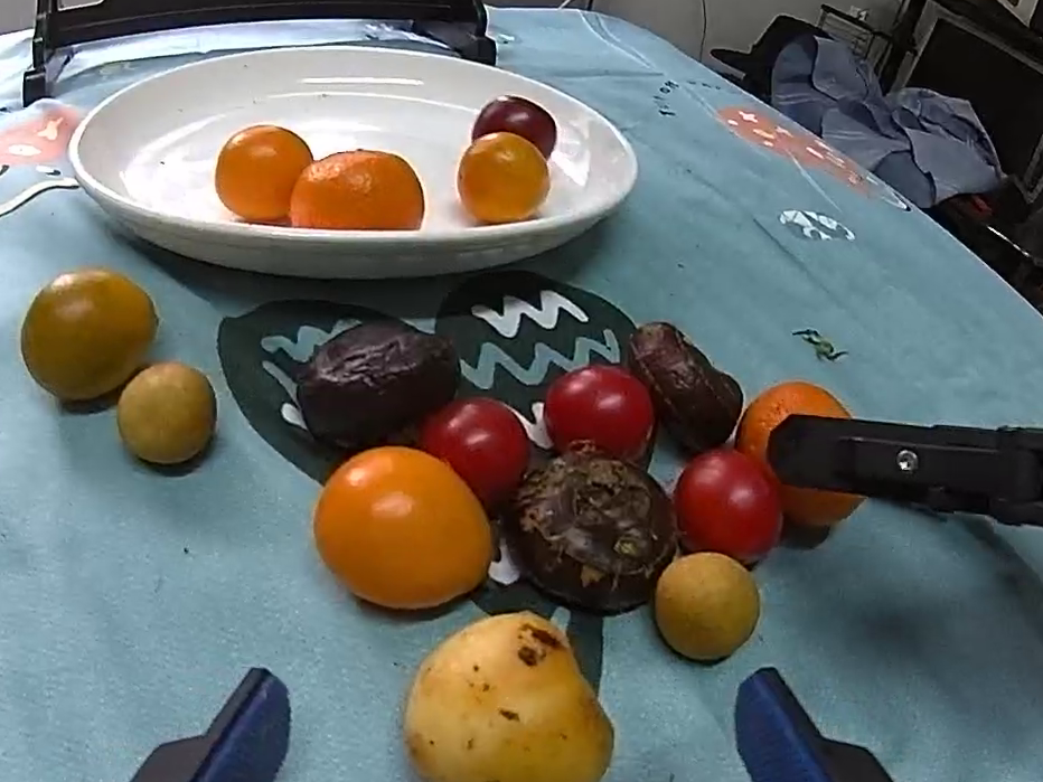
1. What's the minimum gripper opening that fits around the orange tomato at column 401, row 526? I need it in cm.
Approximately 3.4 cm.
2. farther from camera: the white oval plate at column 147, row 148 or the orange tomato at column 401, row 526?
The white oval plate.
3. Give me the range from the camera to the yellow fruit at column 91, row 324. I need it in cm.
Approximately 16.0 cm.
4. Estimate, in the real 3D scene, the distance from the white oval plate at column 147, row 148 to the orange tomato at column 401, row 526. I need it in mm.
Approximately 260 mm.
